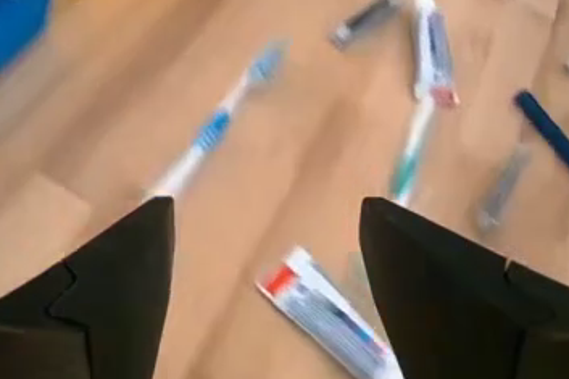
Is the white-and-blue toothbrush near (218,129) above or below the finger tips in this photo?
Above

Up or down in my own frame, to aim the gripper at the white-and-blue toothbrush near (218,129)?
Down

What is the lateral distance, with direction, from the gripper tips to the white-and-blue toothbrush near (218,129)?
1.4 cm left

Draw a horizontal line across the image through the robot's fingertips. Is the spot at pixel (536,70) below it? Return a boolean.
False

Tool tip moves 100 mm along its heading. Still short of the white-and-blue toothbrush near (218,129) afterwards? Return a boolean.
True

